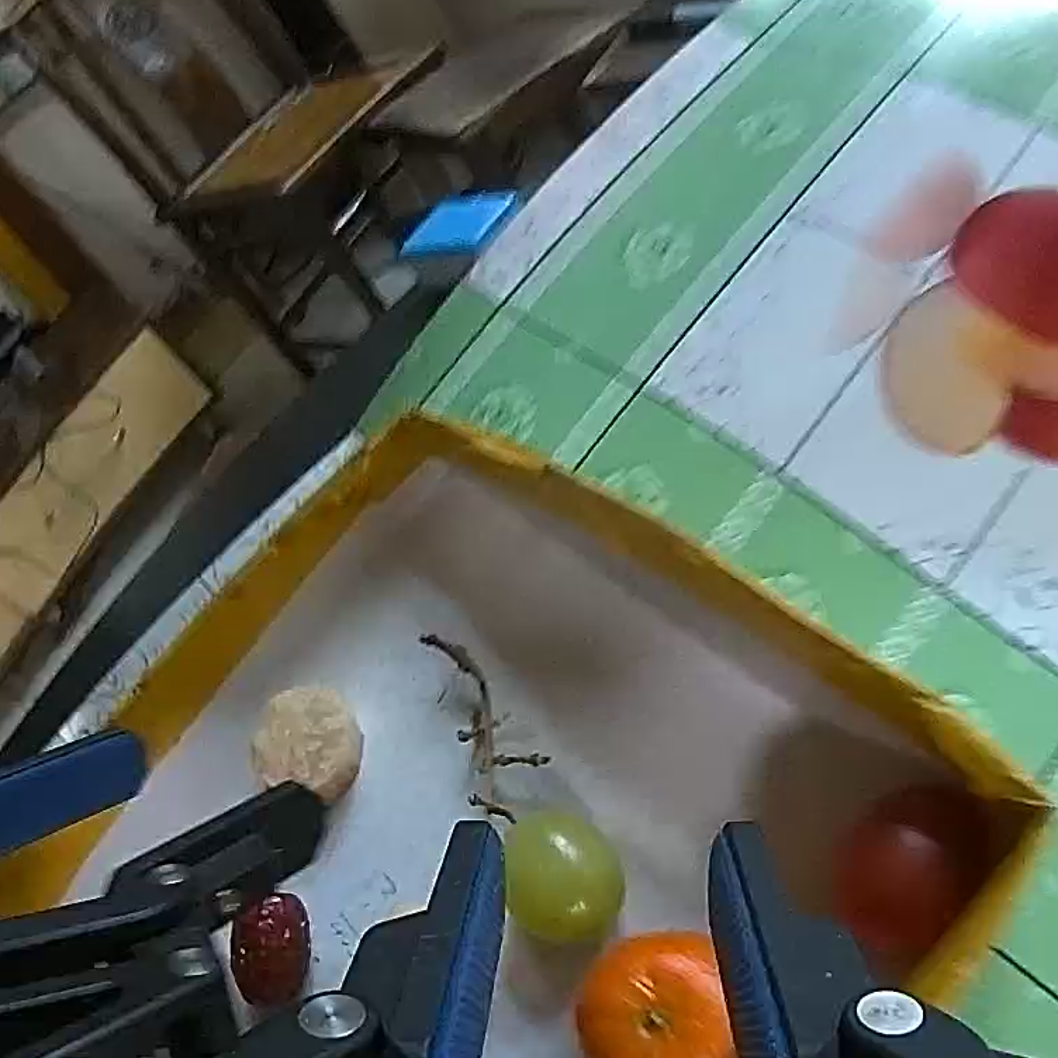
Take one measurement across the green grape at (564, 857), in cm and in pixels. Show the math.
Physical size ~ 2.7 cm
Endpoints: (564, 812), (564, 941)
Apparent size = 941 - 812 = 129 px
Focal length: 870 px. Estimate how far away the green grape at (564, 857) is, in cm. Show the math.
Distance = focal length * physical size / apparent size = 870 * 2.7 / 129 = 18.2 cm
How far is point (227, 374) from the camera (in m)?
1.70
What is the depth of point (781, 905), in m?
0.10
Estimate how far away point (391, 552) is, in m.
0.24
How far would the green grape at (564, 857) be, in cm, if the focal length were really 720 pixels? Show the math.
Distance = focal length * physical size / apparent size = 720 * 2.7 / 129 = 15.1 cm
